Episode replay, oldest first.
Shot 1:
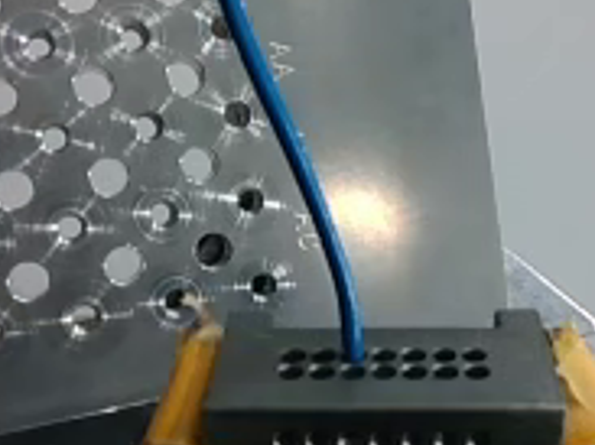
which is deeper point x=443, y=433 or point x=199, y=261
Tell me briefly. point x=199, y=261
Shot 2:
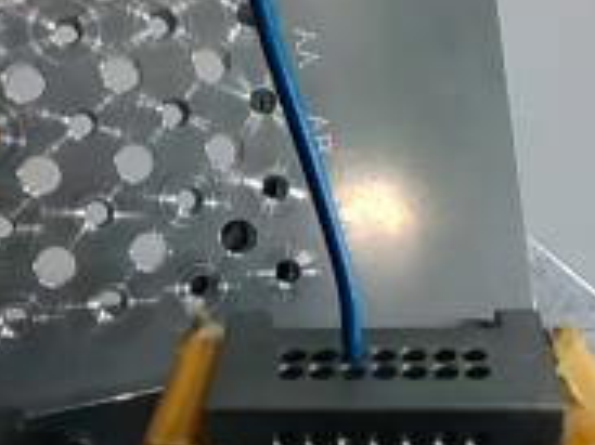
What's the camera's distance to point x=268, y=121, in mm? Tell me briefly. Around 226 mm.
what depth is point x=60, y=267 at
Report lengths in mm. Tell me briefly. Point x=60, y=267 sits about 216 mm away.
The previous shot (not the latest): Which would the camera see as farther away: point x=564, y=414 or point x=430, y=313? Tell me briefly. Point x=430, y=313 is the more distant one.
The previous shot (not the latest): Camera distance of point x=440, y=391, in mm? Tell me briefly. It's 109 mm away.
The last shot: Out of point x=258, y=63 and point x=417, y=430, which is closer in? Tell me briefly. Point x=417, y=430 is in front.
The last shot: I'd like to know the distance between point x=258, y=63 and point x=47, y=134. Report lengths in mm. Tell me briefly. Roughly 49 mm.
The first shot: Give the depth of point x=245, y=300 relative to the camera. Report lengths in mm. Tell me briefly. About 228 mm.
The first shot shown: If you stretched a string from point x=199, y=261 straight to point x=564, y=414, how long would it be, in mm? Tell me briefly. Roughly 131 mm.
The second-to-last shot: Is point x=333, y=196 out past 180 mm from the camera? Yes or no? Yes
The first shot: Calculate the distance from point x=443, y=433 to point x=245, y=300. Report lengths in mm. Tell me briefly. Around 123 mm.
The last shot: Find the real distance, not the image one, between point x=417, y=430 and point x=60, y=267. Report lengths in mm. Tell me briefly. I'd say 129 mm.
